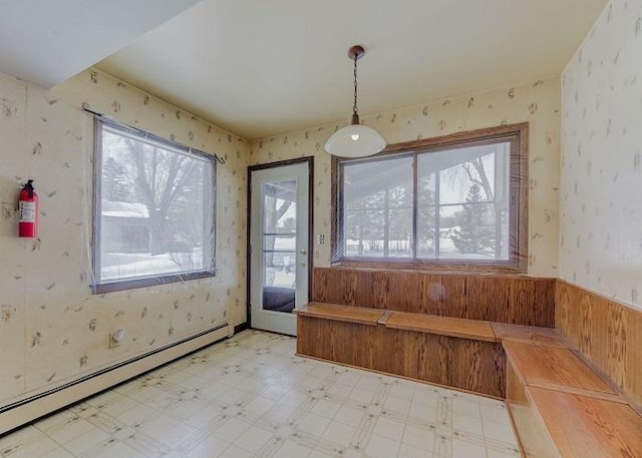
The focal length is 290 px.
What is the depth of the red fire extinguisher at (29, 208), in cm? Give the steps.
Opposite edges: (28, 179), (27, 237)
Real size ≈ 36.1 cm
Size in the image = sqrt((28 - 27)^2 + (237 - 179)^2) = 58 px
Depth = focal length * real size / size in the image = 290 * 36.1 / 58 = 180.5 cm
